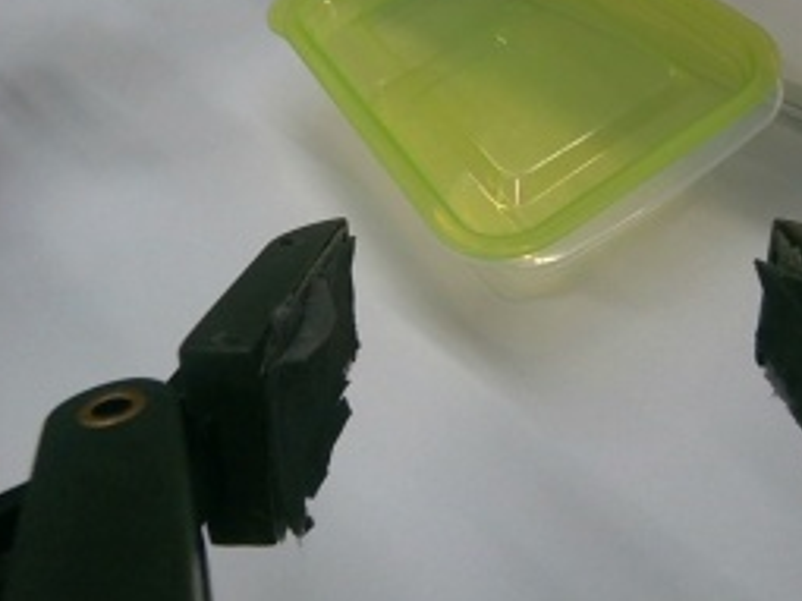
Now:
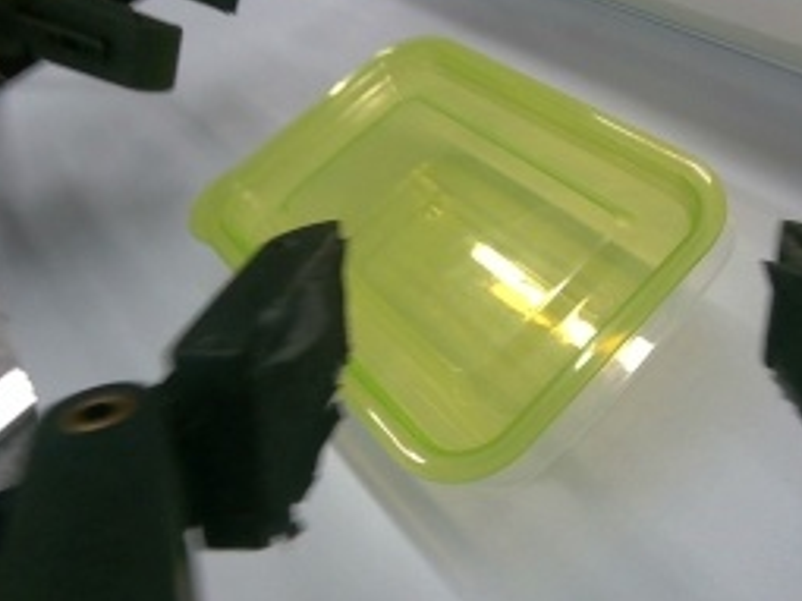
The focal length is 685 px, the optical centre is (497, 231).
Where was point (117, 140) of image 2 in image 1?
out of view
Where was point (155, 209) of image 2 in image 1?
out of view
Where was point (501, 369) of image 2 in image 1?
hidden
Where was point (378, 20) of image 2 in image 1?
out of view
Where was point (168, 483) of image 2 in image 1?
on the gripper
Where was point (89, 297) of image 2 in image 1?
out of view
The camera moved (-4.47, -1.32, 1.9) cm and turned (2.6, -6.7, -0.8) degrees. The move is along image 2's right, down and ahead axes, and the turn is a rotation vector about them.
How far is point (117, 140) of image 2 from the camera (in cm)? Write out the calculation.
Match in image 1: out of view, so can't triangulate
Depth by eye ≈ 35.3 cm
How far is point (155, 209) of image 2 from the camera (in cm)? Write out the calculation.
Match in image 1: out of view, so can't triangulate
Depth by eye ≈ 31.3 cm
